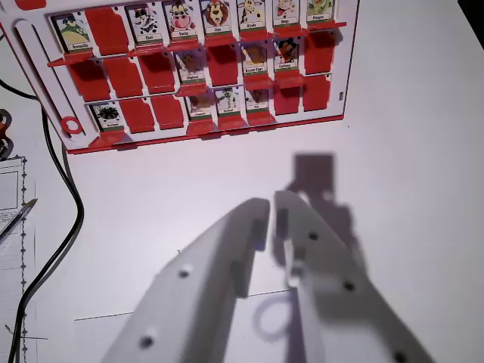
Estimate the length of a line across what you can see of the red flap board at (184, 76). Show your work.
Actual size ≈ 30.4 cm
Opposite edges: (30, 76), (349, 76)
Size in the image = 349 − 30 = 319 px
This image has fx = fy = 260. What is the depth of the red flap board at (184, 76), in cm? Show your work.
Distance from the camera = focal length × actual size ÷ size in the image = 260 × 30.4 ÷ 319 = 24.8 cm
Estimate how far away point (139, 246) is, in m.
0.277
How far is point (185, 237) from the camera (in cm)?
27.8
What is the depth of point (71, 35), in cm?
22.3
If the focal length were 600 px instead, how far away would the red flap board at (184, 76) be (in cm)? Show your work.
Distance from the camera = focal length × actual size ÷ size in the image = 600 × 30.4 ÷ 319 = 57.2 cm
